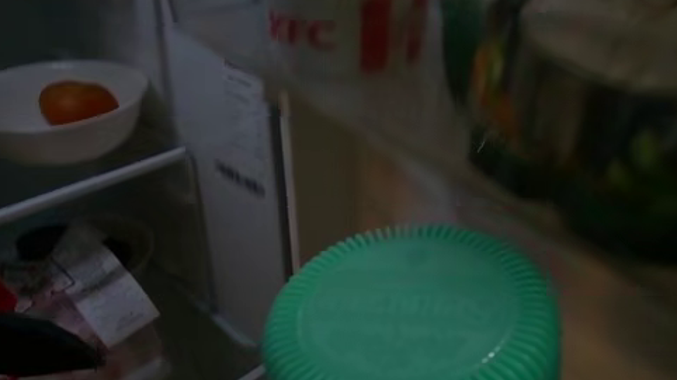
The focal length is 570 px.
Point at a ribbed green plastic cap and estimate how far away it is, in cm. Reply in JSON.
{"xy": [412, 342], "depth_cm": 6.0}
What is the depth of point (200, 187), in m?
0.52
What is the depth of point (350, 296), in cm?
6.7
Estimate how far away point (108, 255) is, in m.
0.51
